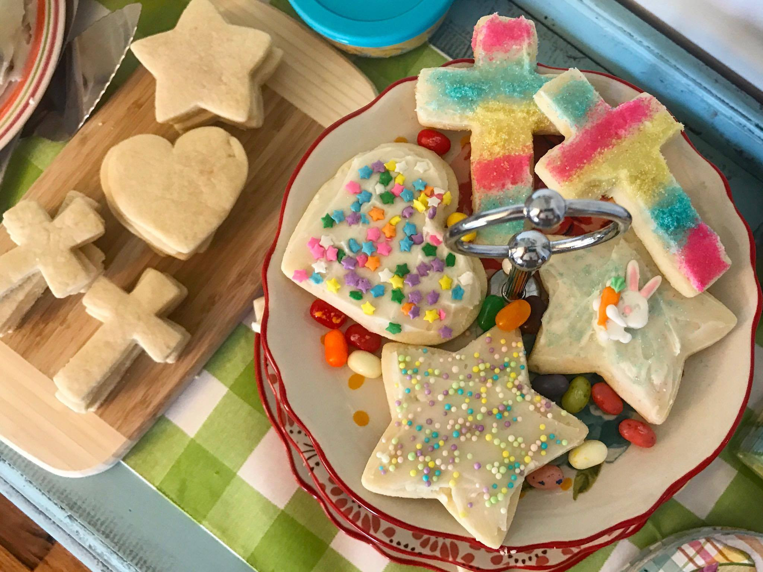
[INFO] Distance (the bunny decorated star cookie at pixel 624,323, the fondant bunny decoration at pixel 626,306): 0.8 cm.
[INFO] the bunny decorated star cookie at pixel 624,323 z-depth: 38.2 cm.
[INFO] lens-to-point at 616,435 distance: 39.9 cm.
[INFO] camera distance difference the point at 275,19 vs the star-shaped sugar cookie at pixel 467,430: 7.7 cm.
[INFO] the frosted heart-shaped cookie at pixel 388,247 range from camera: 39.5 cm.
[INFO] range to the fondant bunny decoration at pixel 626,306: 38.4 cm.
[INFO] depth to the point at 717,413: 38.8 cm.
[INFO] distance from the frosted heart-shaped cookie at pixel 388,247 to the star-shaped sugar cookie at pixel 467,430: 9.0 cm.
